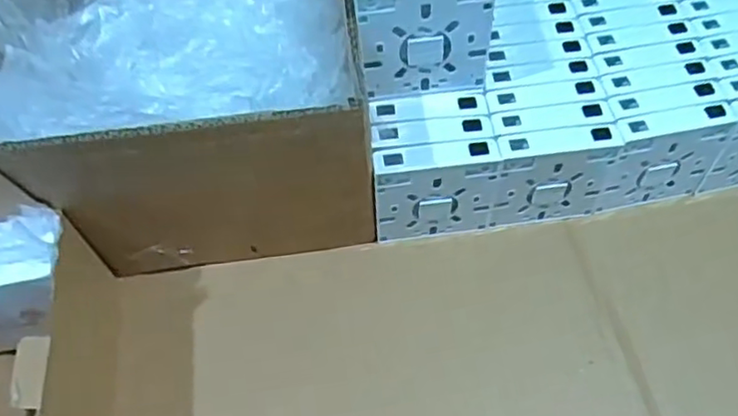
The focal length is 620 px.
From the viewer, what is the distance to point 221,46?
531 mm

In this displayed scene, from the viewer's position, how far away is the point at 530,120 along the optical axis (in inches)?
17.02

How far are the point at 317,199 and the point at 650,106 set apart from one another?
24.4 centimetres

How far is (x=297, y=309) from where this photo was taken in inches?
18.50

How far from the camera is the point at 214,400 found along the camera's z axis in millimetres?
422

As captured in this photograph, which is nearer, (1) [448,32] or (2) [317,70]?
(1) [448,32]

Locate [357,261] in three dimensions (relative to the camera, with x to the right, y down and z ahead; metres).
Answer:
(-0.008, 0.043, 0.485)

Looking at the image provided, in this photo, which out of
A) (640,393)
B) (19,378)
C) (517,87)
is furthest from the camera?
(517,87)

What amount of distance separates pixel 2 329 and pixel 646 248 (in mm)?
459

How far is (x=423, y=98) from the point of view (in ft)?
1.462

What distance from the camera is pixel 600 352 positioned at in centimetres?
42.5

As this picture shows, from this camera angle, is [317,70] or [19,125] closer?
[19,125]

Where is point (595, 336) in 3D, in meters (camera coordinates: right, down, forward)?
(0.165, 0.093, 0.432)

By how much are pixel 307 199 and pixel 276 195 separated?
0.021 metres

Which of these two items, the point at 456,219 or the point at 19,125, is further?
the point at 456,219

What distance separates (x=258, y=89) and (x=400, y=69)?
0.109 meters

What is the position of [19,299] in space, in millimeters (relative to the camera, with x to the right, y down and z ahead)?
(-216, 58, 396)

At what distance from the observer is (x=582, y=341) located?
43.4 cm

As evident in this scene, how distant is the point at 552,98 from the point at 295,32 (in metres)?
0.216

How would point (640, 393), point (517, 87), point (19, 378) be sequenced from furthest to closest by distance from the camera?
point (517, 87)
point (640, 393)
point (19, 378)

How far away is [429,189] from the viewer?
0.430 m

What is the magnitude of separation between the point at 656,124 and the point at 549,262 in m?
0.125

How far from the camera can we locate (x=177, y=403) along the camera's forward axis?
414mm
